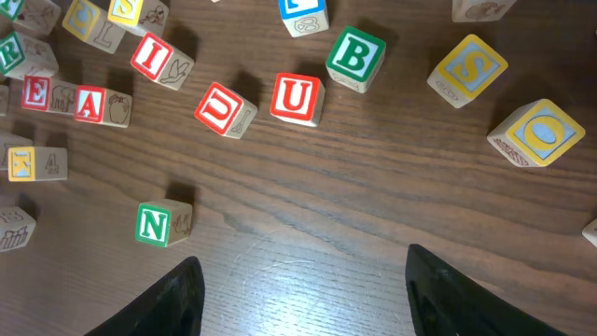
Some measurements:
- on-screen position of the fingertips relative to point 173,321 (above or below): above
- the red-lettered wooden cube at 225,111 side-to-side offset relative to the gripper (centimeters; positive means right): -5.2
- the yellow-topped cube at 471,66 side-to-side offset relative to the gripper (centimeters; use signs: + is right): 10.5
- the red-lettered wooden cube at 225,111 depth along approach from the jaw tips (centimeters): 14.3
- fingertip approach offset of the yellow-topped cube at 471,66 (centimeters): 11.9
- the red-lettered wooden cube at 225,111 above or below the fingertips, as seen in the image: above
